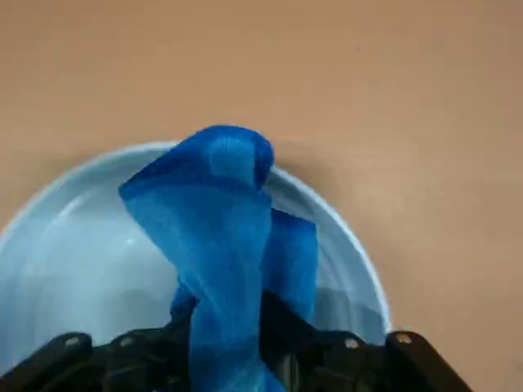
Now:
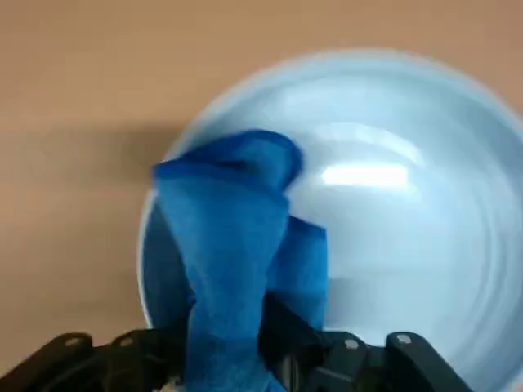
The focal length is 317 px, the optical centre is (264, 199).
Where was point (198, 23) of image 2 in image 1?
[85, 98]
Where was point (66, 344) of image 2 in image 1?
on the gripper
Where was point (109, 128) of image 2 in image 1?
out of view
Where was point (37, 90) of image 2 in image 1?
out of view
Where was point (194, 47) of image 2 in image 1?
[79, 119]
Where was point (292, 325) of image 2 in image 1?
on the gripper
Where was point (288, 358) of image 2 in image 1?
on the gripper
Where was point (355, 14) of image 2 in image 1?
[226, 106]
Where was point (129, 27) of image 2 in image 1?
[22, 94]
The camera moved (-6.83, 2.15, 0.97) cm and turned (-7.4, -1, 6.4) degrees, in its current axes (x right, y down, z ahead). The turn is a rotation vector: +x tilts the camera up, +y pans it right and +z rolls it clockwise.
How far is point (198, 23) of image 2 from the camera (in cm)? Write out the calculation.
In image 1: (85, 98)
Lens distortion: small
With the camera's turn undone = (85, 98) rotated by (7.4, 1, -6.4) degrees = (71, 74)
Shift in x = 71 − 198 = -127 px
Pixels from centre = 71 − 264 = -193 px
Depth = (focal length × move right − pixels from centre × move ahead) / shift = (317 × (-6.83) − (-193) × 0.97) / (-127) = (-2165.11 − (-187.21)) / (-127) = -1977.9 / (-127) = 15.6 cm
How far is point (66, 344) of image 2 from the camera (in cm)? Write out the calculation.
In image 1: it moves with the camera, so can't triangulate
Depth by eye ≈ 9.2 cm
